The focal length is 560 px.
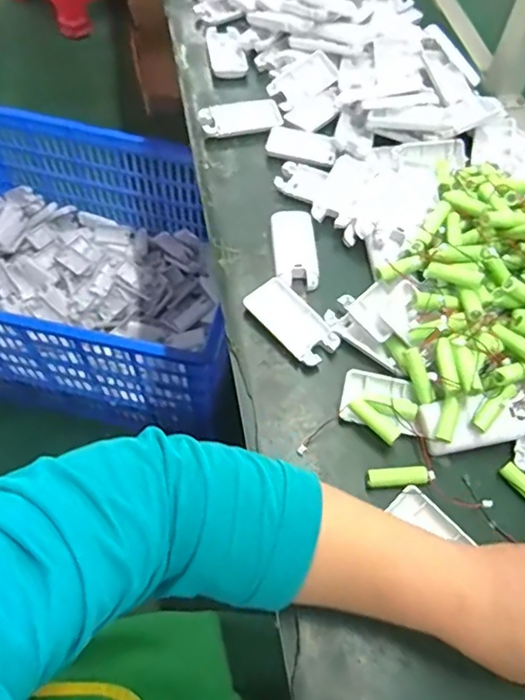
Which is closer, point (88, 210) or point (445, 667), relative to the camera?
point (445, 667)

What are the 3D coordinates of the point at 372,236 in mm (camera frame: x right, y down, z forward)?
(112, -115, 561)

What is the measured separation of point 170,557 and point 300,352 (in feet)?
0.774

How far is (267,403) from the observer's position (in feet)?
1.662

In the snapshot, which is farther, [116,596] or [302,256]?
[302,256]

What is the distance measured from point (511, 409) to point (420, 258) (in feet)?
0.535

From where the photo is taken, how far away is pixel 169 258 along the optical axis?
1.350 meters

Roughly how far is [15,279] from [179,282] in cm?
38.8

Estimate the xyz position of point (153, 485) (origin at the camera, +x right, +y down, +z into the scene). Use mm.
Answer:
(-63, 78, 335)

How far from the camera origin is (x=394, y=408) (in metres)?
0.492

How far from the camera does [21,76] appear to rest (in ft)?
6.287

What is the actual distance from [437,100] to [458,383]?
1.231 ft

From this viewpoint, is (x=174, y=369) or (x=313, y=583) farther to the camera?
(x=174, y=369)

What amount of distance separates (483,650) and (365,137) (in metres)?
0.538

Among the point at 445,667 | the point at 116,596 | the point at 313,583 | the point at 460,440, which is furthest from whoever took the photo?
the point at 460,440

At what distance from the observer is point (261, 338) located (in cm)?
53.9

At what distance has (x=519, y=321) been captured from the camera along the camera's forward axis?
18.83 inches

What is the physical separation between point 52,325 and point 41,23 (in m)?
1.590

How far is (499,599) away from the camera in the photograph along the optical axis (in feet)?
1.126

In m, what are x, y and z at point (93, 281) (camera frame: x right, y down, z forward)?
(-0.389, -0.160, 1.325)

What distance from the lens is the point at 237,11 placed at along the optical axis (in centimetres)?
77.2

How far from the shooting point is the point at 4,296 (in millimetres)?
1323

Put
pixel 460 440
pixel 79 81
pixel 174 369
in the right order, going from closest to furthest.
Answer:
pixel 460 440, pixel 174 369, pixel 79 81
